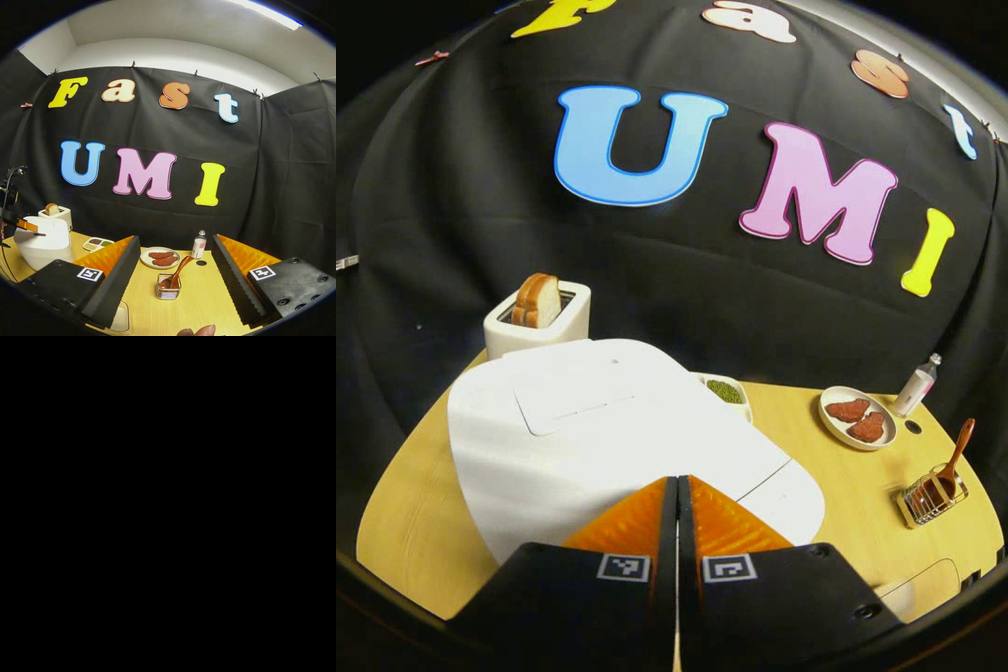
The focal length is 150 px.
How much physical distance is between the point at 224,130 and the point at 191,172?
16.03 inches

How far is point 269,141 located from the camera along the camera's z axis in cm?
90.4

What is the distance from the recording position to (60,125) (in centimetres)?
74.4

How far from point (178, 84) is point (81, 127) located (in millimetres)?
743

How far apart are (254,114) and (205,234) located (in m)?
1.115

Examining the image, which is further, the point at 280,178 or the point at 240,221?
the point at 240,221

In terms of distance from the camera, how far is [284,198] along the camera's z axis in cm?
69.8

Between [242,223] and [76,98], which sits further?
[242,223]

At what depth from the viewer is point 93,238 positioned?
2.273 ft

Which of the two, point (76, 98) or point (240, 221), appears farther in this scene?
point (240, 221)

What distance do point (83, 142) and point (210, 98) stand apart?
0.937 metres

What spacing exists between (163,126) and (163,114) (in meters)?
0.093

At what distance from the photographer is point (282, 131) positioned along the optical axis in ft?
2.647

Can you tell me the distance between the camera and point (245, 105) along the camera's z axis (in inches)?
39.12

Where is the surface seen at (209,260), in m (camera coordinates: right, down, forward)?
(0.207, 0.536, 0.607)

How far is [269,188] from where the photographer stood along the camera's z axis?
2.706ft

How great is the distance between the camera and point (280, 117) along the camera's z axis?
82.3cm

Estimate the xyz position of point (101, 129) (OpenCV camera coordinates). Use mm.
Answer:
(-424, -279, 847)

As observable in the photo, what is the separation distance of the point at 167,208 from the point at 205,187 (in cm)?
28.4

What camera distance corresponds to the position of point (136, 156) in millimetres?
873

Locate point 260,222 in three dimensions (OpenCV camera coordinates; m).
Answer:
(0.616, 0.414, 0.802)
